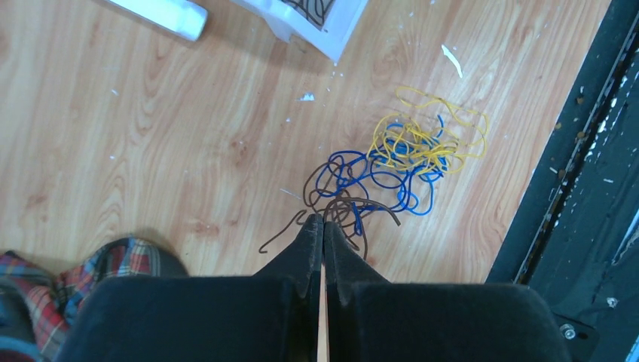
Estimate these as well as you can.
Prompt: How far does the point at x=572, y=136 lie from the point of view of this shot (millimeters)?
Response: 309 mm

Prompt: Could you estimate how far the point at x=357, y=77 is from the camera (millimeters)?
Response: 302 mm

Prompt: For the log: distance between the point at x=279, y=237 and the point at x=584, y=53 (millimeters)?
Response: 329 mm

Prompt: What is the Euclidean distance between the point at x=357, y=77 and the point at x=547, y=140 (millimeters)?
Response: 187 mm

